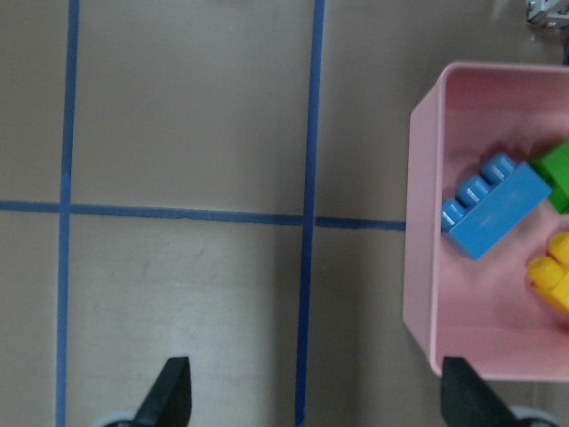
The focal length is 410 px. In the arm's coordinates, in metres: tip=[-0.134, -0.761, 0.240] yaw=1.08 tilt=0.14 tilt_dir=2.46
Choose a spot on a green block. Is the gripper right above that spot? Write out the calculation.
Green block: at (549, 165)
Going straight down, the gripper lands at: (295, 279)
Offset right in the picture ≈ 0.233 m
Offset up in the picture ≈ 0.103 m
Picture right, in the arm's axes = (cos(yaw), sin(yaw)) = (cos(1.08), sin(1.08)) = (0.471, 0.882)
Picture up, in the arm's axes = (-sin(yaw), cos(yaw)) = (-0.882, 0.471)
Move = offset right · picture right + offset up · picture up = 0.233 · (0.471, 0.882) + 0.103 · (-0.882, 0.471) = (0.019, 0.254) m
Goal = tip + move = (-0.134, -0.761) + (0.019, 0.254) = (-0.115, -0.507) m
Distance to move = √(0.019² + 0.254²) = 0.255 m
Lined up (within 0.02 m)? 0.255 ≥ 0.02, so no
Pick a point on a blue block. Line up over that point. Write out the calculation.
Blue block: at (492, 202)
Going straight down, the gripper lands at: (295, 279)
Offset right in the picture ≈ 0.180 m
Offset up in the picture ≈ 0.070 m
Picture right, in the arm's axes = (cos(yaw), sin(yaw)) = (cos(1.08), sin(1.08)) = (0.471, 0.882)
Picture up, in the arm's axes = (-sin(yaw), cos(yaw)) = (-0.882, 0.471)
Move = offset right · picture right + offset up · picture up = 0.180 · (0.471, 0.882) + 0.070 · (-0.882, 0.471) = (0.023, 0.192) m
Goal = tip + move = (-0.134, -0.761) + (0.023, 0.192) = (-0.111, -0.569) m
Distance to move = √(0.023² + 0.192²) = 0.193 m
Already lined up (within 0.02 m)? 0.193 ≥ 0.02, so no
